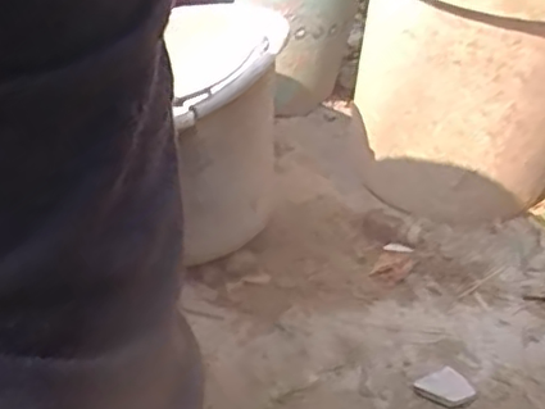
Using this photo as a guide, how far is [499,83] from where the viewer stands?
2.689 feet

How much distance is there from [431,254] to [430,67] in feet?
0.70

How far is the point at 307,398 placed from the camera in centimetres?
66.2

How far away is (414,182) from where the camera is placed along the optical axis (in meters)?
0.93

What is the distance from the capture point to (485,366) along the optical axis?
714 mm

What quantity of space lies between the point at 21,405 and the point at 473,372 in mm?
628

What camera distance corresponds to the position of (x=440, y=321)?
776 millimetres

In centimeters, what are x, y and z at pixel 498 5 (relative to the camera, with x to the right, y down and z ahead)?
(21.4, -18.6, 75.2)

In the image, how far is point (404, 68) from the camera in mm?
847

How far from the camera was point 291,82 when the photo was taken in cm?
105.3

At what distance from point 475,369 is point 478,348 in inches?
1.39

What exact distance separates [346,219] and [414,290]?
0.14 metres

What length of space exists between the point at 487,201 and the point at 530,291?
13.0 cm

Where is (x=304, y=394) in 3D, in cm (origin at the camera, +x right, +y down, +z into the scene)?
(3.0, 17.9, 66.5)

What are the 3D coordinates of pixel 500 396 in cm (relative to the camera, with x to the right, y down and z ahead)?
(21.5, 18.4, 68.6)

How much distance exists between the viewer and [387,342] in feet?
2.40

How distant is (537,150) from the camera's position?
87.4cm
